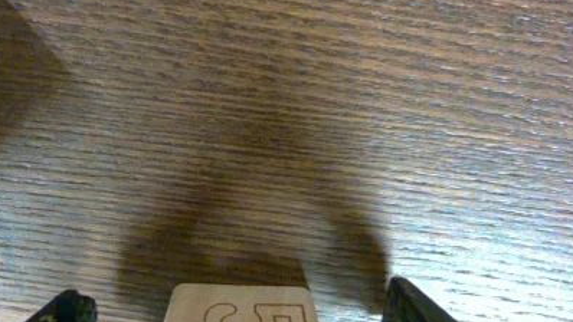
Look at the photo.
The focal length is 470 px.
1. So how far is pixel column 229, row 109 from pixel column 172, row 207, in centimetres?
Roughly 2.4 centimeters
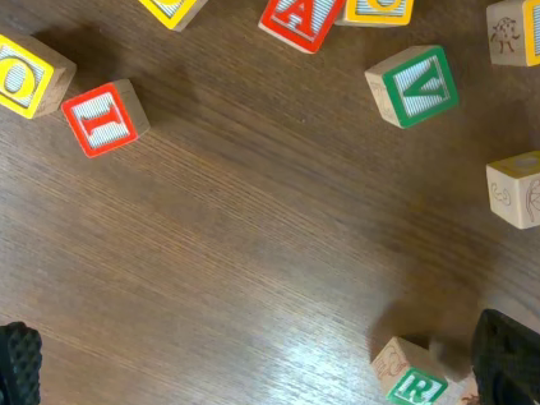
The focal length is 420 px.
2. So how far is pixel column 497, row 88 from pixel column 190, row 313, in centimetres?
Roughly 23.0 centimeters
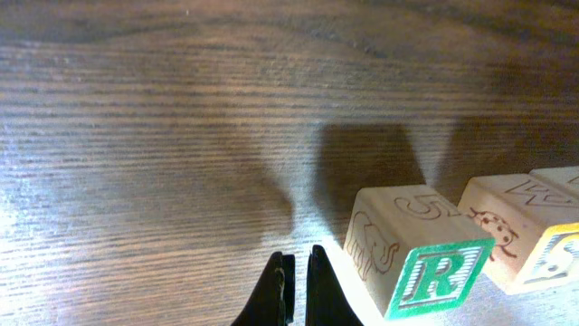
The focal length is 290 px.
3. So how far is pixel column 450, row 139 from pixel column 431, row 204, in centimetres?
Roughly 2.5 centimeters
